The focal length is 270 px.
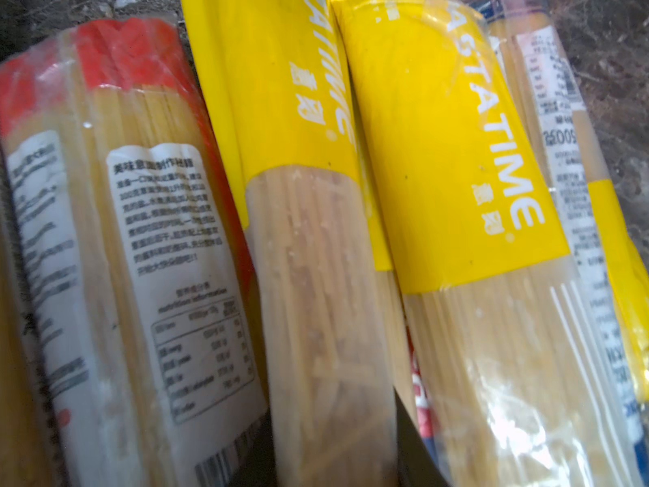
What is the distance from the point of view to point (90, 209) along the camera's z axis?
0.339 ft

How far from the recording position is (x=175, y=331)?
9.5 cm

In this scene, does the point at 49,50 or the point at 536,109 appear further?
the point at 536,109

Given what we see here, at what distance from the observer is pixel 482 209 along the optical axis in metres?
0.120

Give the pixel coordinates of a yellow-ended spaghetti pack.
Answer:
(313, 274)

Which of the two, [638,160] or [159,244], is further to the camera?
[638,160]

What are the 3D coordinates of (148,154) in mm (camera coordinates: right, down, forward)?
(-69, -33, 110)

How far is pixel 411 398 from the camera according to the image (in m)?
0.124

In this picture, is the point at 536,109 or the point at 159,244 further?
the point at 536,109

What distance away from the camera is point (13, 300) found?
103 mm

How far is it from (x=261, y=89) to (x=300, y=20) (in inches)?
1.41

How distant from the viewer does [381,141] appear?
134 mm

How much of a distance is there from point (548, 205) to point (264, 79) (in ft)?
0.440

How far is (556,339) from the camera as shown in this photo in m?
0.111

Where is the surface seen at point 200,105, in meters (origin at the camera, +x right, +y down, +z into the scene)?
(-0.058, -0.060, 0.130)

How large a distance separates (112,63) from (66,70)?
0.018 meters

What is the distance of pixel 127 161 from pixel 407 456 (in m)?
0.129

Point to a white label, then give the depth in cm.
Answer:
(132, 235), 10.1 cm

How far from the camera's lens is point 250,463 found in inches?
2.47
